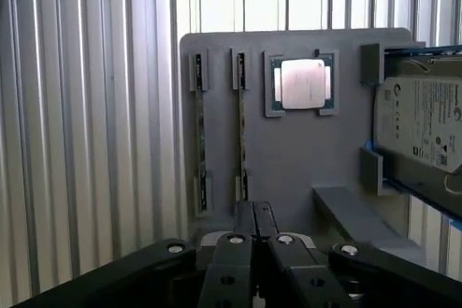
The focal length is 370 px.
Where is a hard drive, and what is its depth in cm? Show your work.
Position in the image: (446, 130)
Endpoints: (445, 54), (448, 214)
Size in the image = √((448 − 445)² + (214 − 54)²) = 160 px
Actual size ≈ 10.1 cm
Distance from the camera = focal length × actual size / size in the image = 370 × 10.1 / 160 = 23.4 cm
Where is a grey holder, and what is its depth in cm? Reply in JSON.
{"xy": [287, 167], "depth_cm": 33.5}
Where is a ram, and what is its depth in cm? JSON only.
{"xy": [240, 130], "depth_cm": 32.7}
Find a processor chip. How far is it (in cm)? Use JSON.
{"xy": [301, 84], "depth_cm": 31.5}
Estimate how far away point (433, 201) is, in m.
0.246
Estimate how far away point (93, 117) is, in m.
0.336
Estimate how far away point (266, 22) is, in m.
0.330
